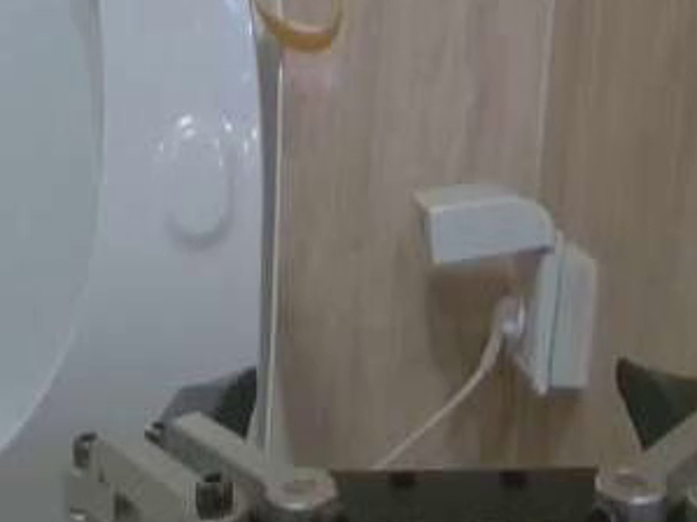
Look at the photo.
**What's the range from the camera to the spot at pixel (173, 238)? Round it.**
around 38 centimetres

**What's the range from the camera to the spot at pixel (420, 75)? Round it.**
around 74 centimetres

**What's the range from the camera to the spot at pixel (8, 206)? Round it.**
around 45 centimetres

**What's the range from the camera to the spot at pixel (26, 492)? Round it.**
around 38 centimetres

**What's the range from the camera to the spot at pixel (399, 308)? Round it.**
around 74 centimetres

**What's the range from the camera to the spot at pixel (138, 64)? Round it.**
around 38 centimetres

